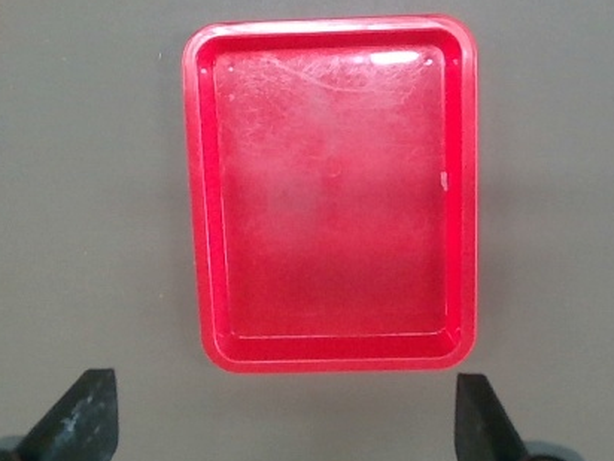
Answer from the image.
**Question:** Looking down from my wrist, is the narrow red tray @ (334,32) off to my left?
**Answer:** No.

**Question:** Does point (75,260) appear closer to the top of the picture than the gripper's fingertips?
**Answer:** Yes.

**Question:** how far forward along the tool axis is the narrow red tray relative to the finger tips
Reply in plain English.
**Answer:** 38 cm along the approach axis.

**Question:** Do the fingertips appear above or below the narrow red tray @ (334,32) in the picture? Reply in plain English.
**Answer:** The fingertips appear below the narrow red tray @ (334,32) in the picture.

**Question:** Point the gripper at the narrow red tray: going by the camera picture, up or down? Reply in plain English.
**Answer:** Direction: up.

